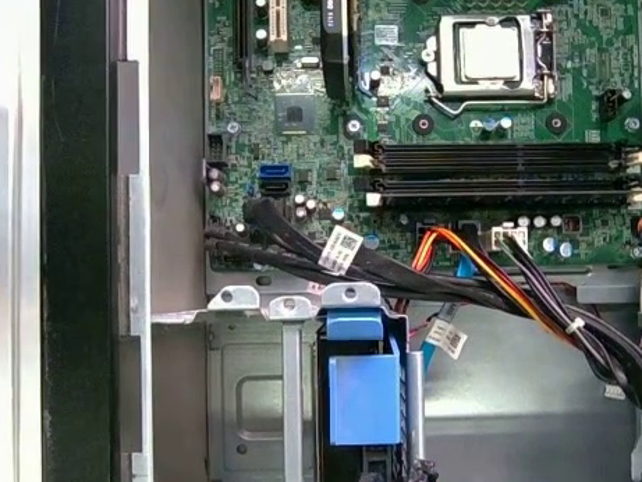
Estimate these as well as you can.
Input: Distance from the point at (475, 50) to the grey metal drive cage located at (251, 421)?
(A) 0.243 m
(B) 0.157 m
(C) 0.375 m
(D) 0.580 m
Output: (A)
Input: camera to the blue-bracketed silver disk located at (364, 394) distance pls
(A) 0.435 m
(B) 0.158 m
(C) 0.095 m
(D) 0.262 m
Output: (B)
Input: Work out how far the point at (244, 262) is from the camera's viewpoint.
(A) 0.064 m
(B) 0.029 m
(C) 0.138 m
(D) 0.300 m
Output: (D)
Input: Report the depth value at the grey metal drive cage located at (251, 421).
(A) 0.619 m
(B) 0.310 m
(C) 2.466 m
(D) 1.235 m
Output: (B)
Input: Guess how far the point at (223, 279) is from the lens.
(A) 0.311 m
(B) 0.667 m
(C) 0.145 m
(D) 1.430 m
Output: (A)
